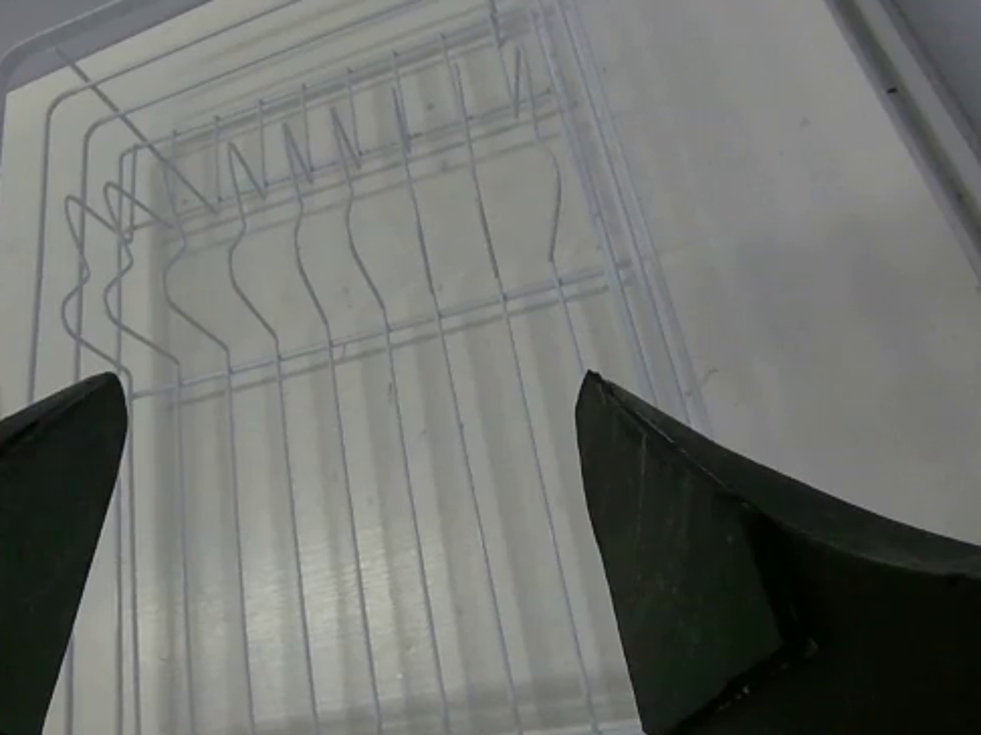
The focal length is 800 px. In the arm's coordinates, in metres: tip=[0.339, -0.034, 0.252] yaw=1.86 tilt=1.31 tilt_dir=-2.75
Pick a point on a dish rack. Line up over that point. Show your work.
Dish rack: at (344, 233)
Going straight down, the gripper lands at: (568, 545)
Gap right in the image: about -0.111 m
Gap up in the image: about 0.178 m
Image right, in the arm's axes = (cos(yaw), sin(yaw)) = (cos(1.86), sin(1.86)) = (-0.285, 0.958)
Image up, in the arm's axes = (-sin(yaw), cos(yaw)) = (-0.958, -0.285)
Move = gap right * image right + gap up * image up = -0.111 * (-0.285, 0.958) + 0.178 * (-0.958, -0.285) = (-0.139, -0.157) m
New position = tip + move = (0.339, -0.034) + (-0.139, -0.157) = (0.200, -0.191) m
Length of the move = sqrt((-0.139)^2 + (-0.157)^2) = 0.210 m
Already lined up (within 0.02 m)? 0.210 >= 0.02, so no
